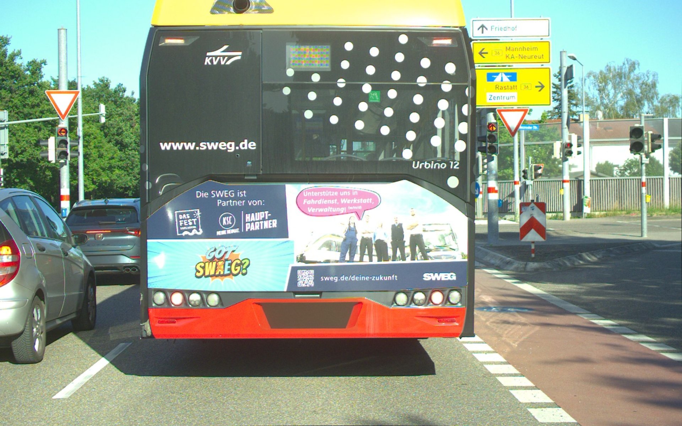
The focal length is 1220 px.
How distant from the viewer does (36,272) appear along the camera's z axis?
424 inches

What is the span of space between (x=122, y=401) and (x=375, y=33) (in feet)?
10.7

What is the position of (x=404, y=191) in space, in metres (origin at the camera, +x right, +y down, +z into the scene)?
(0.49, -0.13, 9.09)

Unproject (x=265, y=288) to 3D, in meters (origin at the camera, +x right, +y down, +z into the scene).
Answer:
(-0.54, 0.59, 9.08)

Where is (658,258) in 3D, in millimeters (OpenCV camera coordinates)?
(6716, 1052, 25611)

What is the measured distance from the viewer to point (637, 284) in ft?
64.4

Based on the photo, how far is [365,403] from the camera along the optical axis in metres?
8.73

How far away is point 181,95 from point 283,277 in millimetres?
1548

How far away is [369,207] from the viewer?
903 centimetres

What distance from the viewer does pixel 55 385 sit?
9.68m

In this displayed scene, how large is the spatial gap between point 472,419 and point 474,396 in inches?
37.5

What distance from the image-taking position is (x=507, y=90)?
30667mm

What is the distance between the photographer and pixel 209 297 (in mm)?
9049

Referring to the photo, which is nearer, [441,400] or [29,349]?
[441,400]

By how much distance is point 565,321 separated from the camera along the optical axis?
14.3 metres

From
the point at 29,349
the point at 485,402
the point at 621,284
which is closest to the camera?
the point at 485,402

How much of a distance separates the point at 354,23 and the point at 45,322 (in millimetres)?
4028

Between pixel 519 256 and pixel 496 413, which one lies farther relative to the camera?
pixel 519 256

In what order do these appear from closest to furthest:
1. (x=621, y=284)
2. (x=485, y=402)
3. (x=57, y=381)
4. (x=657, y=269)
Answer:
(x=485, y=402) → (x=57, y=381) → (x=621, y=284) → (x=657, y=269)

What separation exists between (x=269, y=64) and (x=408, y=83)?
104 cm

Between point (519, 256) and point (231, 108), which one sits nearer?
point (231, 108)

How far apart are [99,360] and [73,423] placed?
2.97 meters

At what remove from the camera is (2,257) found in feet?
33.9
